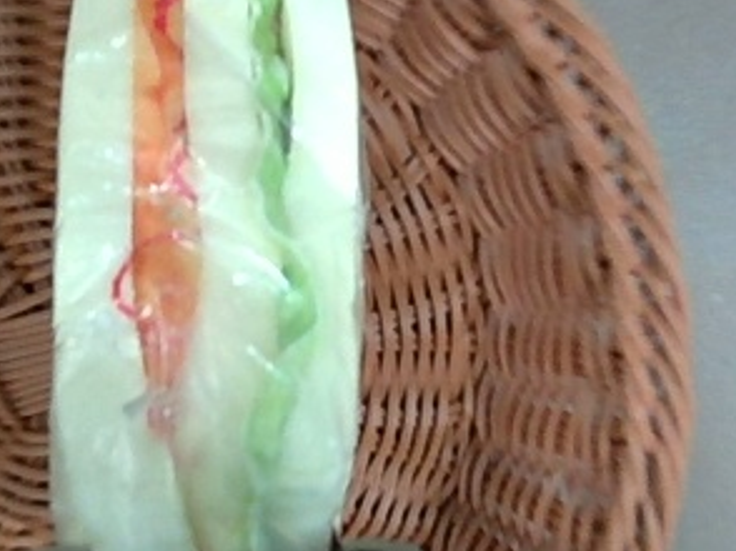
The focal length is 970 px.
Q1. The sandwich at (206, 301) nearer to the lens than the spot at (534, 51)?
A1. Yes.

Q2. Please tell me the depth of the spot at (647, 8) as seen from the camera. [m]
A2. Approximately 0.260 m.

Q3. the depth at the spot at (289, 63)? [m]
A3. Depth: 0.137 m.

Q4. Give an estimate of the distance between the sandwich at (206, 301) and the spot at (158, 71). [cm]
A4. roughly 3.3 cm

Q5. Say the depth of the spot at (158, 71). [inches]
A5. 5.1 in.

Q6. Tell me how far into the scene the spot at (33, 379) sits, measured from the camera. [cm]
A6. The spot at (33, 379) sits about 25.1 cm away.

